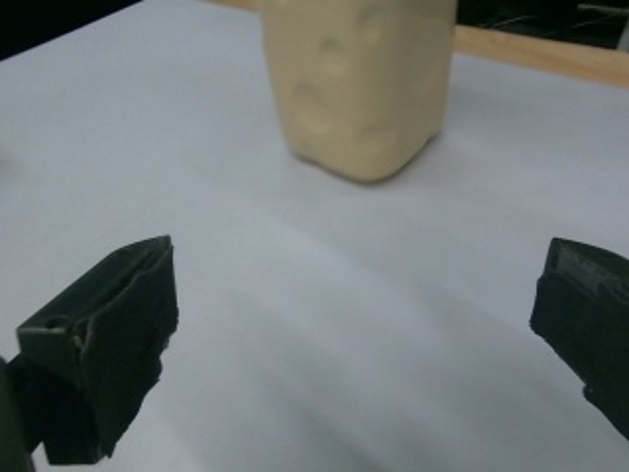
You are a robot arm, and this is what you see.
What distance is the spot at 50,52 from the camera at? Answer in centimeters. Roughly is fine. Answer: approx. 48 cm
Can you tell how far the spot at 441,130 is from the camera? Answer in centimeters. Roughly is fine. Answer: approx. 28 cm
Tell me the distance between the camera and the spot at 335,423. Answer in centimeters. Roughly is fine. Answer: approx. 16 cm
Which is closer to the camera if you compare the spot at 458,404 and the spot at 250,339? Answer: the spot at 458,404
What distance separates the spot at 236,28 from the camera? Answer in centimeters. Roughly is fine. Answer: approx. 45 cm
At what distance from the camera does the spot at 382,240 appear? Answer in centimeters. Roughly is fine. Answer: approx. 22 cm
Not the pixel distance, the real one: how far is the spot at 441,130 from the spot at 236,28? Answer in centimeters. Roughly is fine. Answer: approx. 28 cm
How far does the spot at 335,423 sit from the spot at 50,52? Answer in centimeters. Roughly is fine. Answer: approx. 52 cm
